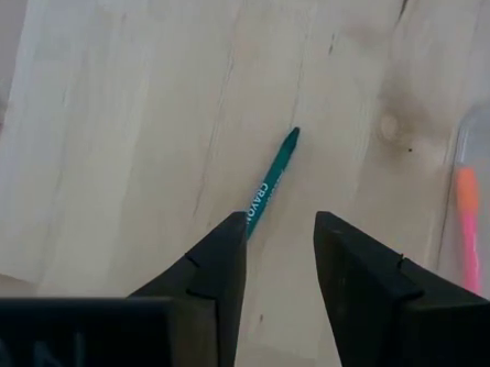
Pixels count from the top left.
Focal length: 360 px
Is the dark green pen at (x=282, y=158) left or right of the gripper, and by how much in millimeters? 11 right
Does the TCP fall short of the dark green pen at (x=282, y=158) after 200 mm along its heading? No
